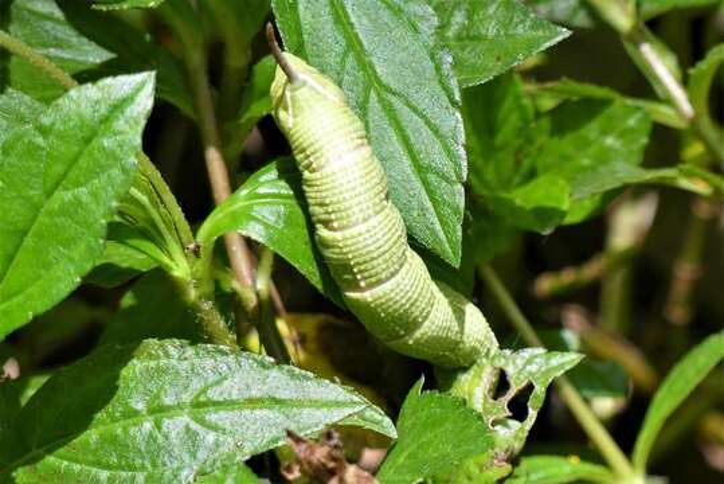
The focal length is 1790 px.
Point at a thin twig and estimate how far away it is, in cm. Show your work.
Position in the image: (219, 172)
Endpoints: (192, 54), (251, 312)
Apparent size = √((251 − 192)² + (312 − 54)²) = 265 px
True size ≈ 4.2 cm
Distance from the camera = focal length × true size ÷ apparent size = 1790 × 4.2 ÷ 265 = 28.4 cm
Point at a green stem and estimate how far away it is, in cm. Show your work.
Position in the image: (560, 383)
Endpoints: (482, 268), (630, 477)
Apparent size = √((630 − 482)² + (477 − 268)²) = 256 px
True size ≈ 4.4 cm
Distance from the camera = focal length × true size ÷ apparent size = 1790 × 4.4 ÷ 256 = 30.8 cm
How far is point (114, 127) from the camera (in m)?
0.235
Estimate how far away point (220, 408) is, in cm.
24.4
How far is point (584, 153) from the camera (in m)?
0.317
